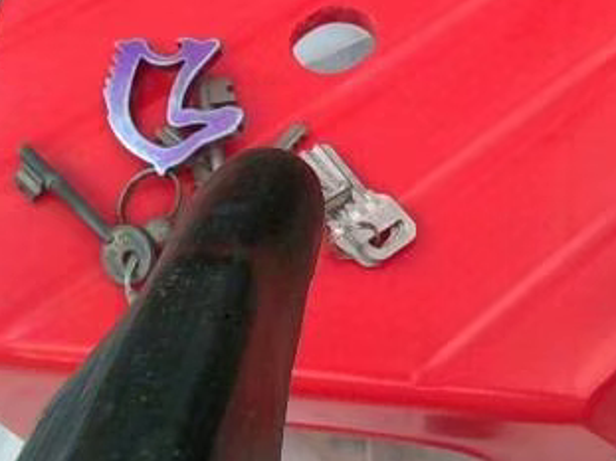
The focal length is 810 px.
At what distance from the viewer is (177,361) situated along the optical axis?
0.063 meters

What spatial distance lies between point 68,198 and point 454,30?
0.153 m

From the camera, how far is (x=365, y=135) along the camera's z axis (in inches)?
11.34

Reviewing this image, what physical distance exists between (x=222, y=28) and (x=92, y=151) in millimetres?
68

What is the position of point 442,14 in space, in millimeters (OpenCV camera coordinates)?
(53, -85, 309)

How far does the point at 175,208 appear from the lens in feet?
0.895

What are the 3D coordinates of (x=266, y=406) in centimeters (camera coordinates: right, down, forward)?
(-0.4, 1.6, 7.5)

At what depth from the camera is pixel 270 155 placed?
0.103 m

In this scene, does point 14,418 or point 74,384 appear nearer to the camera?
point 74,384

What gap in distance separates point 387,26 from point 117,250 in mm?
130

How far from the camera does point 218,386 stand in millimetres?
62

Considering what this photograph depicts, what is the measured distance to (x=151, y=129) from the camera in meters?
0.290

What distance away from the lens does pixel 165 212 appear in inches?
10.85

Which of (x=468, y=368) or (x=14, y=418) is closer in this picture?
(x=468, y=368)

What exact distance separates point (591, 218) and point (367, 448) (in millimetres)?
454

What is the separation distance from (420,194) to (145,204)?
3.66 inches

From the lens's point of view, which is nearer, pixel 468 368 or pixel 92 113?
pixel 468 368

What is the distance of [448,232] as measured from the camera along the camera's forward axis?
10.67 inches

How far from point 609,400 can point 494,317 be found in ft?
0.149

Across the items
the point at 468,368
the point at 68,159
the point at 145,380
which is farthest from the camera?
the point at 68,159

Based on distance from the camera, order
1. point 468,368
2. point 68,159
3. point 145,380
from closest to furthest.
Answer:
1. point 145,380
2. point 468,368
3. point 68,159

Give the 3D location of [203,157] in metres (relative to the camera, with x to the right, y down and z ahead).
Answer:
(-0.035, -0.025, 0.283)

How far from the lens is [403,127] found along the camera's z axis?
28.8 cm
